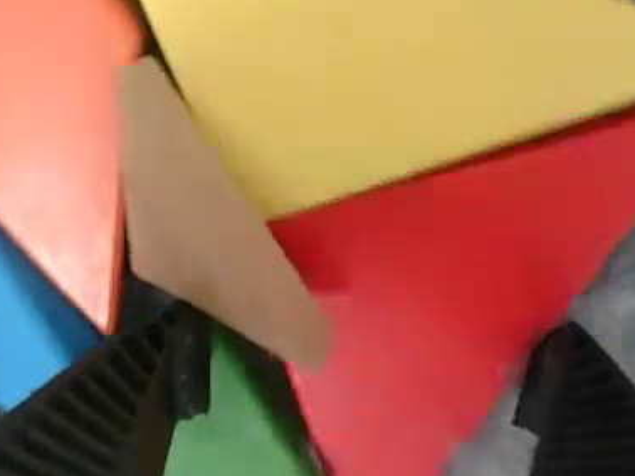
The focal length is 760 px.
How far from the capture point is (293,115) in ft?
0.34

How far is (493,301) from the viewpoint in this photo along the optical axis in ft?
0.38

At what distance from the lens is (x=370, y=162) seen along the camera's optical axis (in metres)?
0.10

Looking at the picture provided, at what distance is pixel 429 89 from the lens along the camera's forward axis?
0.330 ft

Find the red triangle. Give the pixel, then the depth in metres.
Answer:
[462,251], 0.112 metres

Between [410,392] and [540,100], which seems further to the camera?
[410,392]

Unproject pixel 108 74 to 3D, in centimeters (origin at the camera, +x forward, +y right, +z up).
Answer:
(10.2, -2.9, 2.3)

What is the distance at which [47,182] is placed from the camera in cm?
10.9

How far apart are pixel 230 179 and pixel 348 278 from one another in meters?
0.02

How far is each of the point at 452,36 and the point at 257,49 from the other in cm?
2.5

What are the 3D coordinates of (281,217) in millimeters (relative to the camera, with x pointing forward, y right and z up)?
(109, -5, 3)

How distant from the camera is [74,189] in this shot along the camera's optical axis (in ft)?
0.36

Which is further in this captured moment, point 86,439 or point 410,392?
point 410,392

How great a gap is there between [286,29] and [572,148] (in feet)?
0.14

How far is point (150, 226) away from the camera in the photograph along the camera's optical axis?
0.11 m

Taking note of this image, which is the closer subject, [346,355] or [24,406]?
[24,406]

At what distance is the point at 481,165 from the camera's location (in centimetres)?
10.6
